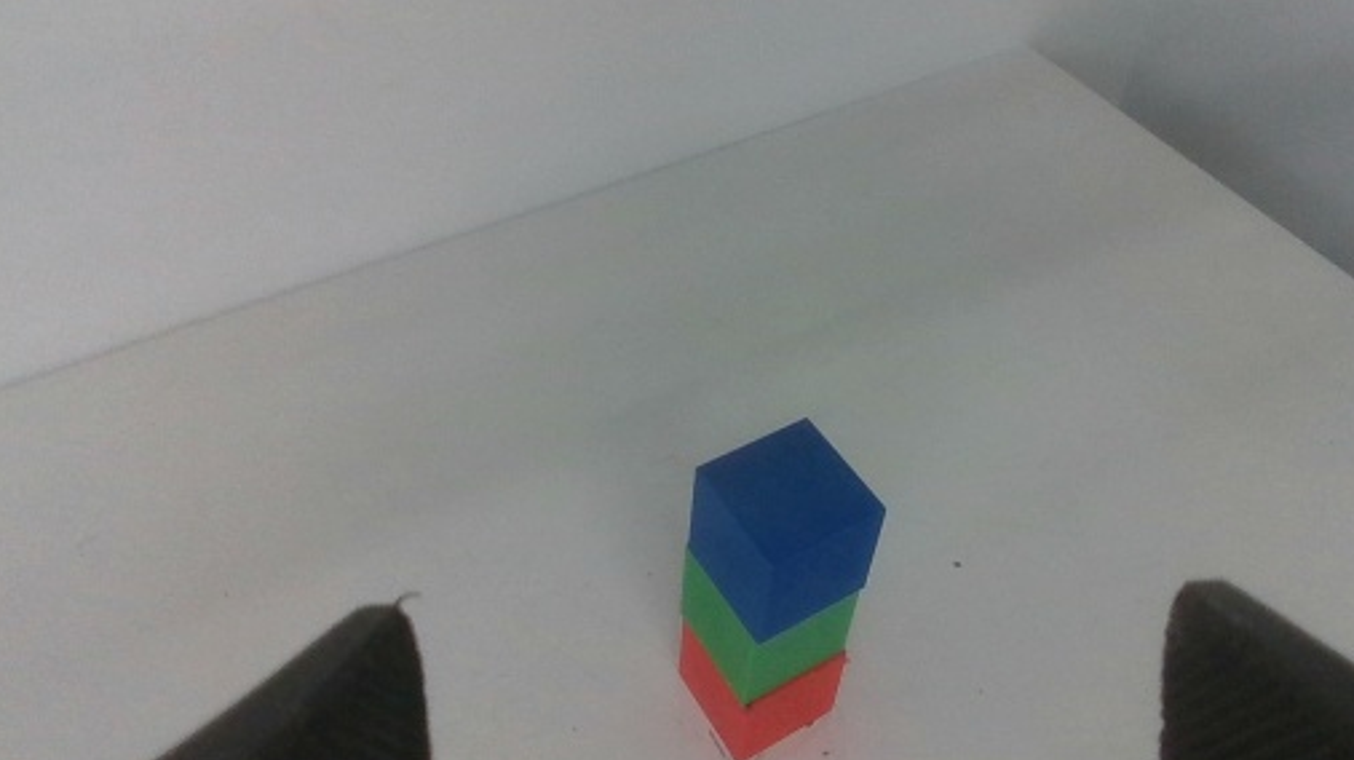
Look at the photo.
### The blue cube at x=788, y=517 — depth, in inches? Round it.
I'd say 17 in.

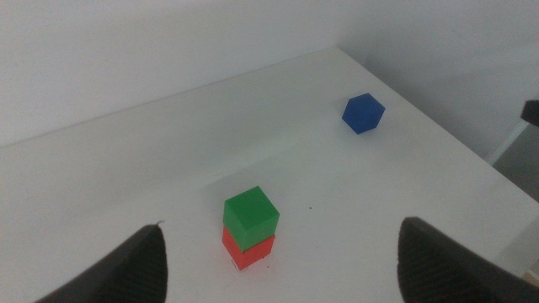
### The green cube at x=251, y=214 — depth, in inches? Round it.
I'd say 18 in.

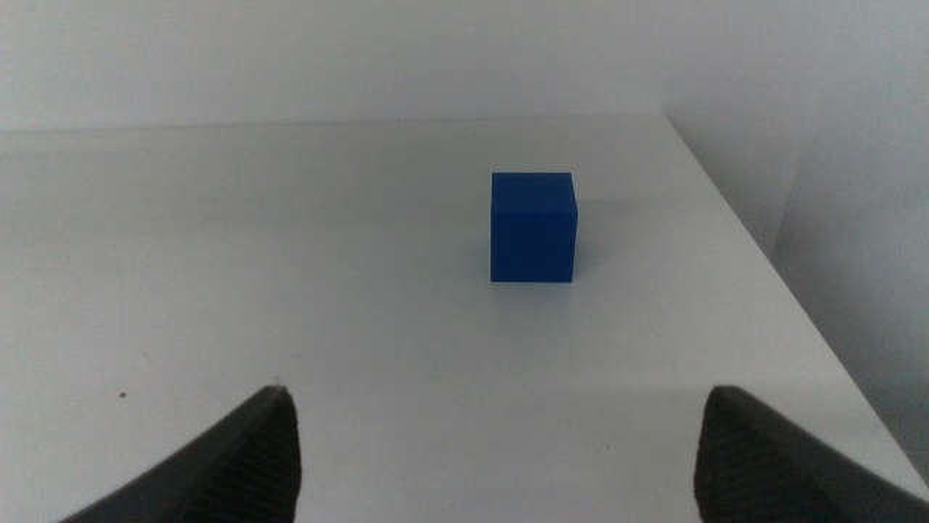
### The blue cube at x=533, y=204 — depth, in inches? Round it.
I'd say 15 in.

